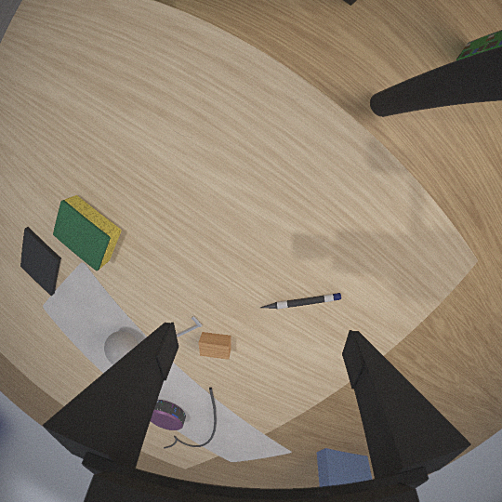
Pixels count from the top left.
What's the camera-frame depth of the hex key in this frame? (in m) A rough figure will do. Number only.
0.36
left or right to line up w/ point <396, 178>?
right
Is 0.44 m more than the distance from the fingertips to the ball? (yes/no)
Yes.
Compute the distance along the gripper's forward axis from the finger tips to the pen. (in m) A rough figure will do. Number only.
0.18
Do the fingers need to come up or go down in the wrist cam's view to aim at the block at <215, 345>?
down
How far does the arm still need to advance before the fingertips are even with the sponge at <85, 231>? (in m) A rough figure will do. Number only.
0.16
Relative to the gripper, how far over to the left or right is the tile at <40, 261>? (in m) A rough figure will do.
left by 0.38
